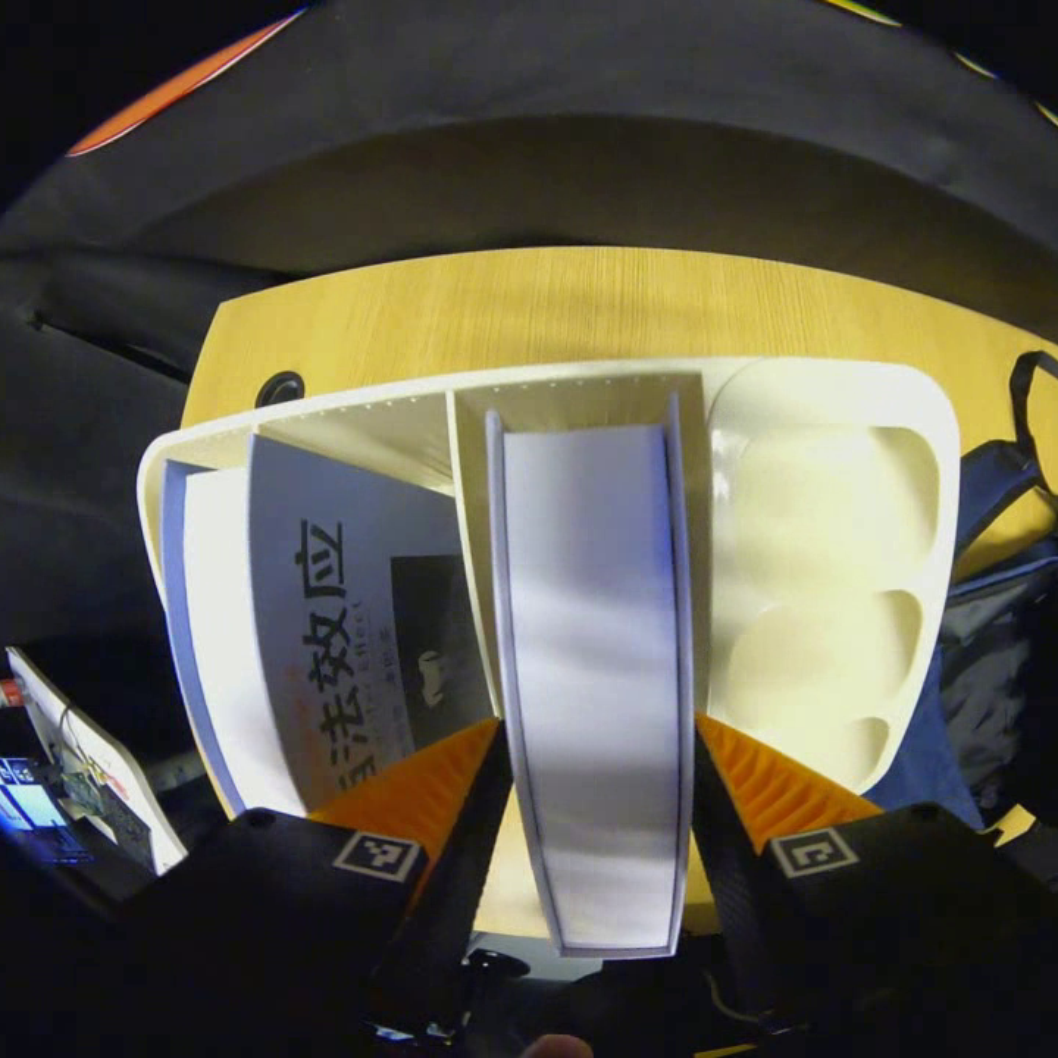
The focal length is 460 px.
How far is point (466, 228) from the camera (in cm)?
28.9
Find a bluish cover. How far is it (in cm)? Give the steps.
Position in the image: (594, 661)
Edges: (500, 687), (693, 675)
Size in pixels = √((693 - 500)² + (687 - 675)²) = 193 px
Real size ≈ 4.2 cm
Distance = focal length · real size / size in pixels = 460 · 4.2 / 193 = 10.0 cm
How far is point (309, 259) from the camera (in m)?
0.293
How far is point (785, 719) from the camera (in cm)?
15.4
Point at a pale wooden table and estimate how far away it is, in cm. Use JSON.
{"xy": [594, 301], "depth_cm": 30.8}
